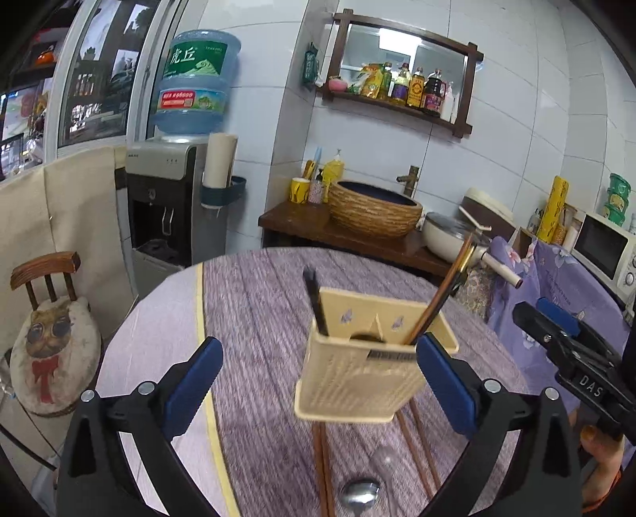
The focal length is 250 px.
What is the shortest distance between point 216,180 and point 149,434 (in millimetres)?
730

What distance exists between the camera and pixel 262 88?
2.233ft

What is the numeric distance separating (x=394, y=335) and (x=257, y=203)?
2.537 ft

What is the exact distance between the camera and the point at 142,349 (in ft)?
0.898

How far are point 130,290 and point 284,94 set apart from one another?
992 millimetres

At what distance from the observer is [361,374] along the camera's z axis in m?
0.205

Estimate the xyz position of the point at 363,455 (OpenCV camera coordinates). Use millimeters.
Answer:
(53, 223, 223)

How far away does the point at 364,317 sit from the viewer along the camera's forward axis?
0.838ft

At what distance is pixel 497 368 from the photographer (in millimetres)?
373

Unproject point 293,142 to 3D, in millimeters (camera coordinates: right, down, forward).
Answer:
(-109, -537, 955)

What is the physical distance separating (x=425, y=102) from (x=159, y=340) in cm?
121.4

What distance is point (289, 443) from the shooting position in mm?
225

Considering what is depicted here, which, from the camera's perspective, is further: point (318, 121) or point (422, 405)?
point (318, 121)

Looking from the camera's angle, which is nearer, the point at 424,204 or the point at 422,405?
the point at 422,405

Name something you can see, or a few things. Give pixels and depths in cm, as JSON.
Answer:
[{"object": "holder", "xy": [358, 374], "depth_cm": 20.5}]

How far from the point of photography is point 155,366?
260mm

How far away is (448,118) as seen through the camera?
845 millimetres
